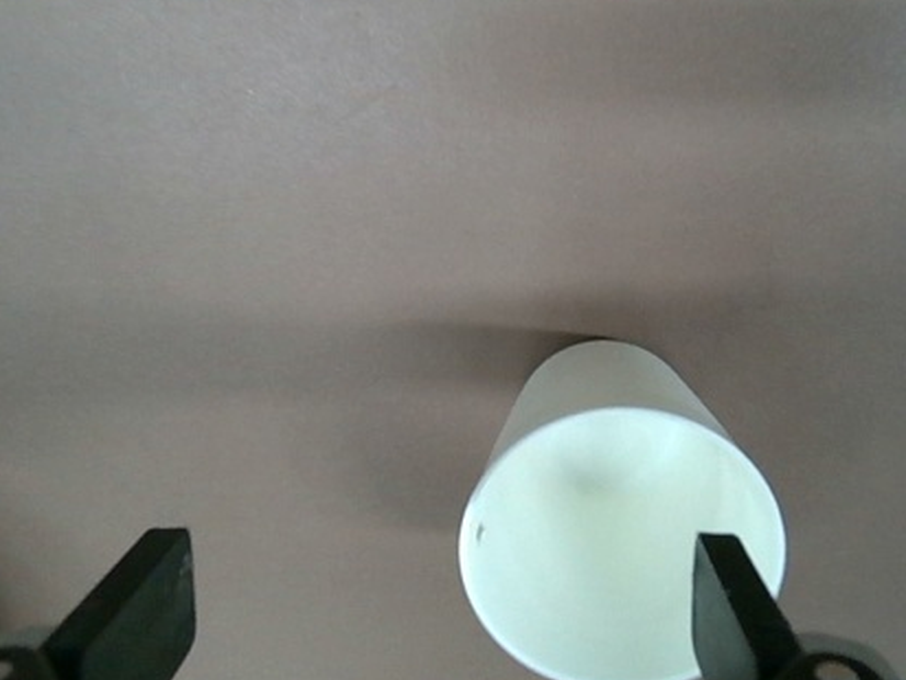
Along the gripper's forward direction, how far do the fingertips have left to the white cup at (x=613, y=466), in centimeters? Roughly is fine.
12cm

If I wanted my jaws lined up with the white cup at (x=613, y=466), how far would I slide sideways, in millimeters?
49mm to the right

